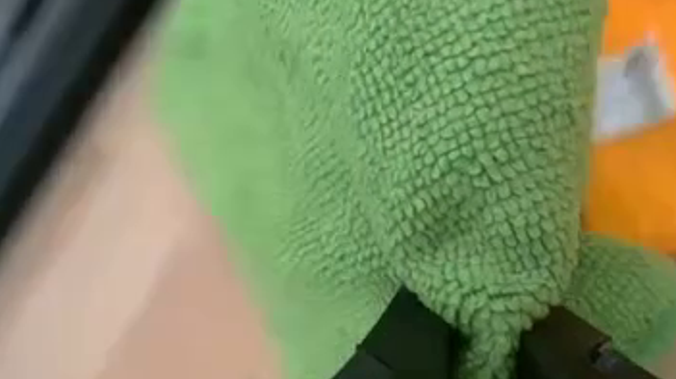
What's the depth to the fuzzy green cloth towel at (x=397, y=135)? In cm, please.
That's 9.7 centimeters.
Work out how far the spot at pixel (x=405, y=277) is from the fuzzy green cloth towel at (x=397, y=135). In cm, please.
Best guess: 2.2 centimeters.
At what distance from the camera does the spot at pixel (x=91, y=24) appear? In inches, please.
The depth is 9.3 inches.
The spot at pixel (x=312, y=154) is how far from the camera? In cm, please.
About 12.9 centimeters from the camera.
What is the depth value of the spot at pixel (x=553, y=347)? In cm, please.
The camera is 7.2 centimeters from the spot at pixel (x=553, y=347).
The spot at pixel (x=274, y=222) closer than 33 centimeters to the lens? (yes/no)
Yes
